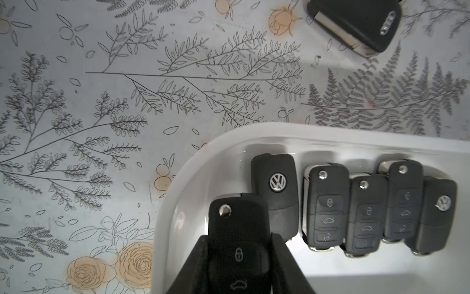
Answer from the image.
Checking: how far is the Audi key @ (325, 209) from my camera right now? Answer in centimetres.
Its depth is about 13 cm.
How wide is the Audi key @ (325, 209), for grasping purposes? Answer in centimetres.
Just about 4 cm.
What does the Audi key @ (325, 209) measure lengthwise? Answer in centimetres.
My estimate is 7 cm.
